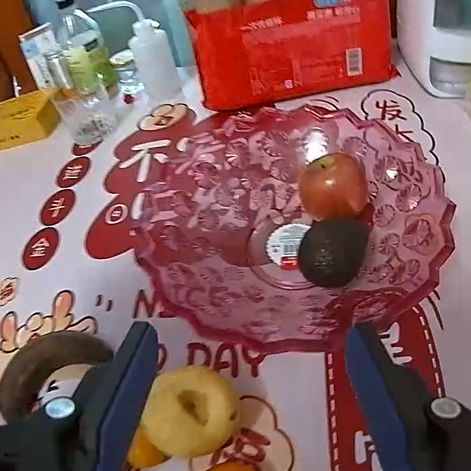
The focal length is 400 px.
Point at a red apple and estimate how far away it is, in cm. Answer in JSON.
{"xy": [333, 186], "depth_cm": 35.2}
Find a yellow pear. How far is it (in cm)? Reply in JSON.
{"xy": [192, 411], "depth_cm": 24.7}
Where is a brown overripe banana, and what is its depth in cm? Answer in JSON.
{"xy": [40, 364], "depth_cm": 31.3}
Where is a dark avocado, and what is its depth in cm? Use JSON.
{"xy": [333, 259], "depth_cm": 31.1}
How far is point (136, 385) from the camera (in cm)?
9.2
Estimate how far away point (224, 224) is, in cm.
40.9
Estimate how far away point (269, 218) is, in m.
0.41
